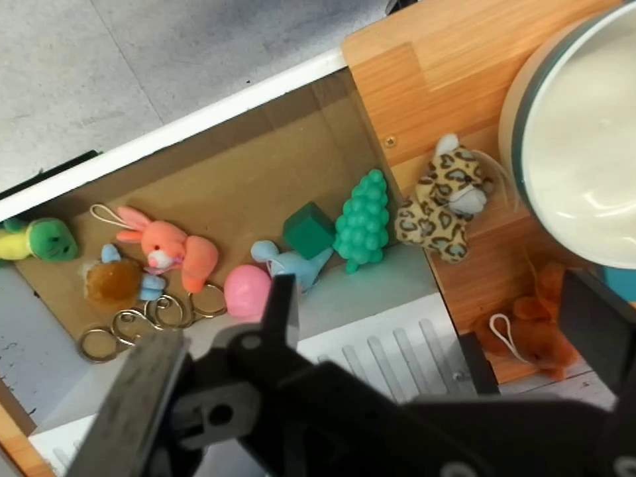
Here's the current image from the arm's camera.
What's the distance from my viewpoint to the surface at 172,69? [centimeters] 84.5
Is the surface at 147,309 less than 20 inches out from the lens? Yes.
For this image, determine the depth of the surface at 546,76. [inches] 7.7
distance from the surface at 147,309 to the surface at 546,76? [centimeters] 36.4
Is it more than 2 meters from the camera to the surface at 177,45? No.
